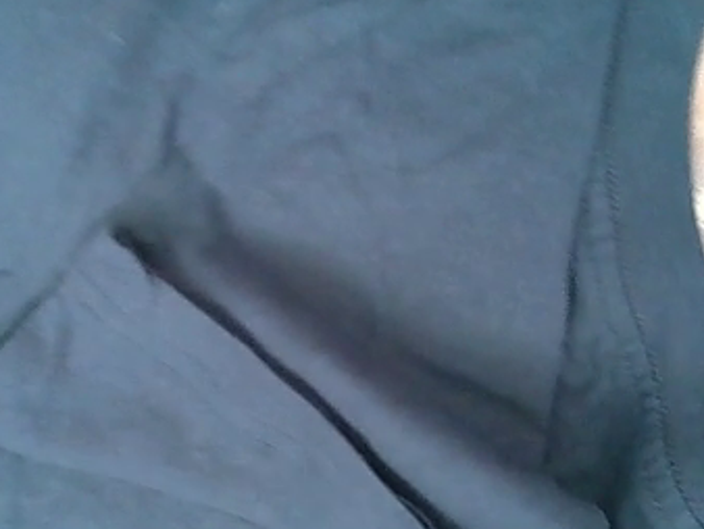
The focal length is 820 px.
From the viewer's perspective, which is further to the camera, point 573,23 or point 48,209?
point 48,209

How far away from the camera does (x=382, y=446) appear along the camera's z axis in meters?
0.187

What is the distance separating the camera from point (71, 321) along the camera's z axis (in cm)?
21.4

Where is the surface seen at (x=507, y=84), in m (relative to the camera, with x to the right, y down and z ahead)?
(0.036, -0.042, 0.197)

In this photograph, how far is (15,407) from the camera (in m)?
0.211

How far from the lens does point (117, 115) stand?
0.216 metres

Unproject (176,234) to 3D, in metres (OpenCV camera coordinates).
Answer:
(-0.047, -0.008, 0.216)

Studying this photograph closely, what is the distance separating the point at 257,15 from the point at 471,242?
0.252 feet

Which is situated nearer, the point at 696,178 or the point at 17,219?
the point at 696,178

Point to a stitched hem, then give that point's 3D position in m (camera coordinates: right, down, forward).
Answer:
(640, 350), at (0.068, 0.021, 0.197)

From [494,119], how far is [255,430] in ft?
0.308

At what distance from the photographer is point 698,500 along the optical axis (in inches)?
7.25

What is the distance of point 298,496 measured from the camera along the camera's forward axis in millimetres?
204

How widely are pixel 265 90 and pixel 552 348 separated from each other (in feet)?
0.312

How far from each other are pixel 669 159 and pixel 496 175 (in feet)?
0.126

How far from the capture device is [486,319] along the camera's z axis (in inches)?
7.99

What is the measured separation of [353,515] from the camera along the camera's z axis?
0.197 m

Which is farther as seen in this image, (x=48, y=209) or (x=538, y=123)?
(x=48, y=209)
